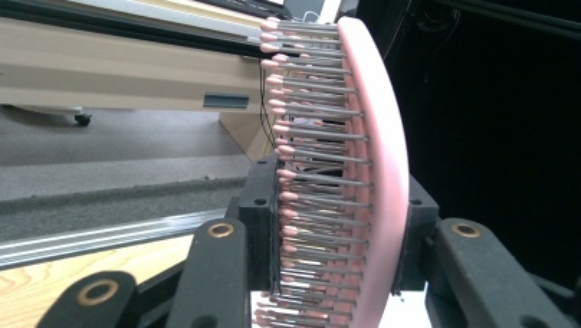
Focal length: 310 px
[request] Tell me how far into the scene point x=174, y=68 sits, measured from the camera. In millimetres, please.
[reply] I'd say 1225 mm.
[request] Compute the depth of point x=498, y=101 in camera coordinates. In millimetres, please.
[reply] The camera is 1059 mm from point x=498, y=101.
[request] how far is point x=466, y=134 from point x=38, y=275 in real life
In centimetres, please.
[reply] About 126.7 cm apart.
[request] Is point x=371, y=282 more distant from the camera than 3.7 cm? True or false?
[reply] true
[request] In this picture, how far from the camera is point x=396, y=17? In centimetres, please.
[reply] It's about 119.2 cm away.
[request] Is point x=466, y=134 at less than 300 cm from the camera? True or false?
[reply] true
